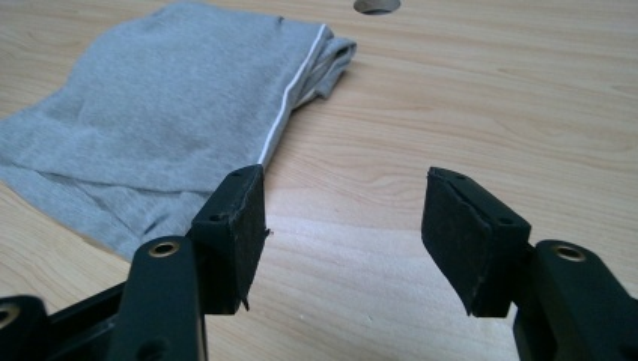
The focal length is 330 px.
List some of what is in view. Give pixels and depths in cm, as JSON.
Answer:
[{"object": "garment", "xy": [158, 113], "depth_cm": 21.5}]

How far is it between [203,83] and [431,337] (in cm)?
20.2

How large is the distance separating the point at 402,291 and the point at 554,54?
0.776 feet

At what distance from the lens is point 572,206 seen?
7.00 inches

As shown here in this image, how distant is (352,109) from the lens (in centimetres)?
24.6

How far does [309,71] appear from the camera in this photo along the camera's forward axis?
22.9cm

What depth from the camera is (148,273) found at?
0.206ft

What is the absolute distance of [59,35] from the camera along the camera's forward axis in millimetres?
381

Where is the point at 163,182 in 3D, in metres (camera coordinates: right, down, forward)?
(-0.098, 0.001, 0.206)

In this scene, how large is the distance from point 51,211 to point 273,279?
16.0cm

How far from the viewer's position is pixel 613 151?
0.20 m

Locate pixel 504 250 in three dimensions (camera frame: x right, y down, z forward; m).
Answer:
(0.042, 0.015, 0.072)

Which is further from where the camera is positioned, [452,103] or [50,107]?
[50,107]

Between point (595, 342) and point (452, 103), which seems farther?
point (452, 103)

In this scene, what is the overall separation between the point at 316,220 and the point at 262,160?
5.0 centimetres

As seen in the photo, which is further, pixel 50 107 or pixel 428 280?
pixel 50 107

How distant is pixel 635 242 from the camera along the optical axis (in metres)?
0.16

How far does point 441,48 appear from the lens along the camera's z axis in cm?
28.1
